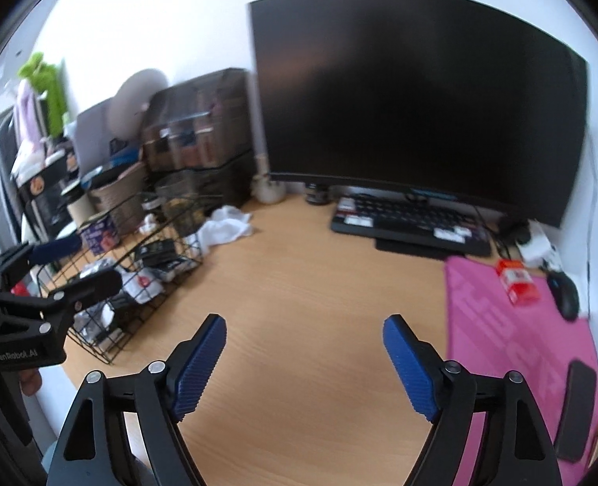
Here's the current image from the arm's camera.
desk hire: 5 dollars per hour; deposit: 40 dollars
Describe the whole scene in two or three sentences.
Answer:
A light wooden desk holds a large dark monitor with a black keyboard below it, and a pink mat with a mouse lies on the right. On the left are a black wire basket full of small items, a crumpled white cloth and some dark storage boxes. Black gripper parts with blue ridged pads reach in from the bottom and left edges.
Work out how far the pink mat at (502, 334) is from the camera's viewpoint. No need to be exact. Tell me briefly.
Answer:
Maybe 0.22 m.
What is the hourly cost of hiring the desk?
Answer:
5 dollars per hour
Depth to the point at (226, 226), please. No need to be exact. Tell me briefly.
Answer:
Roughly 0.44 m from the viewpoint.
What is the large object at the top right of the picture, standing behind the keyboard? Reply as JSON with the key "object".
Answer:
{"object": "monitor"}
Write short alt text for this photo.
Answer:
Black grippers with blue pads in front of a wooden desk with a monitor, keyboard and cluttered wire basket.
